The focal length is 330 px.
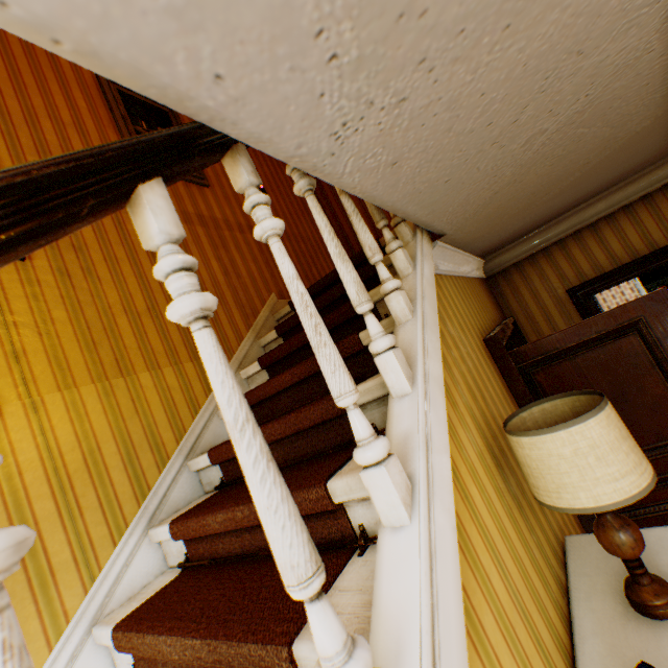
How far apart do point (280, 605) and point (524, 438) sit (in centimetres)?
102

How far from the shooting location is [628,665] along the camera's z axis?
1.11 m

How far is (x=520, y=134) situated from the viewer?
1343 mm

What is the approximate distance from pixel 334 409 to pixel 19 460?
1.50m

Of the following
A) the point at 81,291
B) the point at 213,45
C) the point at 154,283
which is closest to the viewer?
the point at 213,45

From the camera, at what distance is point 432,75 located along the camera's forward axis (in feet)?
2.71

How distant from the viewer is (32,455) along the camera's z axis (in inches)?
63.1

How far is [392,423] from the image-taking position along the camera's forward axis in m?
1.06

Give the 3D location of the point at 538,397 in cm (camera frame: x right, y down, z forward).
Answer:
(156, 48, 256)

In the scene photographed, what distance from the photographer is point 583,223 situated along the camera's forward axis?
3.67 m

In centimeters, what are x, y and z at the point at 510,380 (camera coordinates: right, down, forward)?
(129, 34, 243)

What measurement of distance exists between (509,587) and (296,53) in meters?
1.58

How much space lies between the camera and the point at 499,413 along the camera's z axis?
6.43 feet

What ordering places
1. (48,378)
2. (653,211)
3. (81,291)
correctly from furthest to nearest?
(653,211)
(81,291)
(48,378)

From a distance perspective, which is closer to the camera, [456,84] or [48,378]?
[456,84]

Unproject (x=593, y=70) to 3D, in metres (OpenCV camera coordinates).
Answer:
(0.88, -0.90, 1.14)

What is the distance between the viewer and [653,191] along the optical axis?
3414mm

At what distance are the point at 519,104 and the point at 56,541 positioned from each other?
2605 mm

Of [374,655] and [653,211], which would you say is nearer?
[374,655]

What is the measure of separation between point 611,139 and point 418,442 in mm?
2210

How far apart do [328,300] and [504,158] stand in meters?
1.46

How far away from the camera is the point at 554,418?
153 cm

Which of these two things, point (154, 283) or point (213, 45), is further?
point (154, 283)
